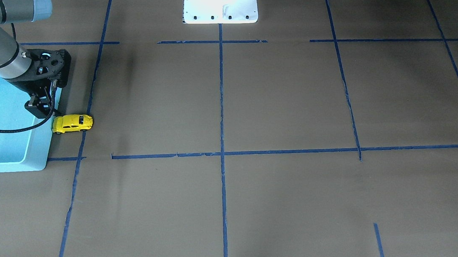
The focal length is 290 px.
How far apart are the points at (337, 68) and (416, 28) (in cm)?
36.9
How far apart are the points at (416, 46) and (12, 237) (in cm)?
133.8
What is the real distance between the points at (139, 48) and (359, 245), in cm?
88.1
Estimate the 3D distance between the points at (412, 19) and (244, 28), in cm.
62.2
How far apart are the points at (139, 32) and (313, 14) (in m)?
0.620
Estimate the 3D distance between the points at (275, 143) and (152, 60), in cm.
48.6
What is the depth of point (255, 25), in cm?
103.0
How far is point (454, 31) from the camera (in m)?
1.066
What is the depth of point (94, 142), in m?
0.834
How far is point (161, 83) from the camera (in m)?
0.920
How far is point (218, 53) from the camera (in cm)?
97.3
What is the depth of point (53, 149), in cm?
81.7
